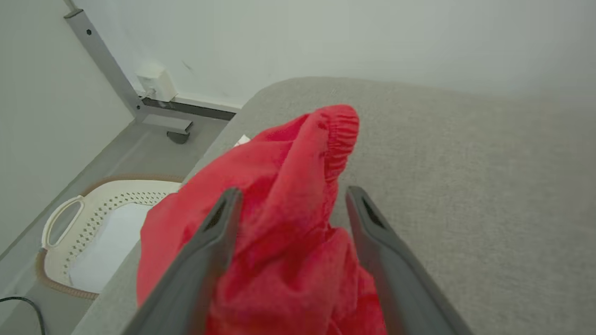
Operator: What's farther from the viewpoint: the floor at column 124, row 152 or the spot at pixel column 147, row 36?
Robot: The floor at column 124, row 152.
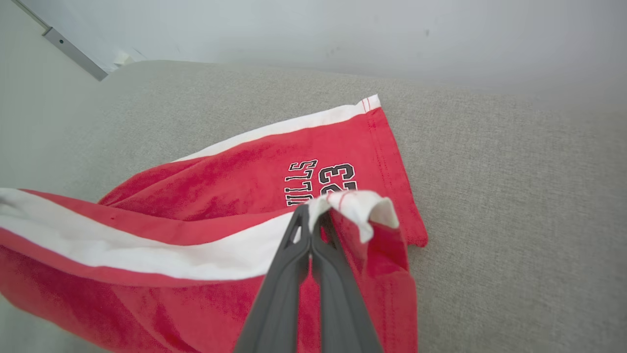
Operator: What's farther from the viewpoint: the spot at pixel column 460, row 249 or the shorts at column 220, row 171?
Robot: The shorts at column 220, row 171.
